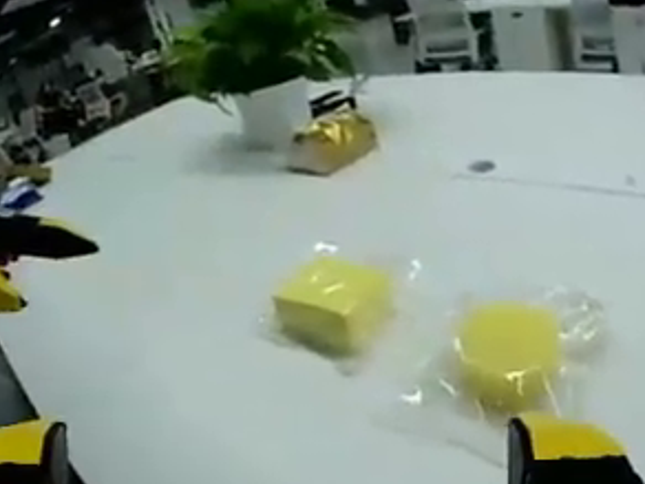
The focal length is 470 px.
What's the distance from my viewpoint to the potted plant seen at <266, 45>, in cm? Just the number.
79.5
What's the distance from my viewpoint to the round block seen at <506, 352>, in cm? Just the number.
28.9
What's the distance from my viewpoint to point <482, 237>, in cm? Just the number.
48.1
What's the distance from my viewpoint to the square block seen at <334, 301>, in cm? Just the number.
37.9
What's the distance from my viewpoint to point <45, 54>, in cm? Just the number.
457.8
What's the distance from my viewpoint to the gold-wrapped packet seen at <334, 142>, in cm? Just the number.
72.8
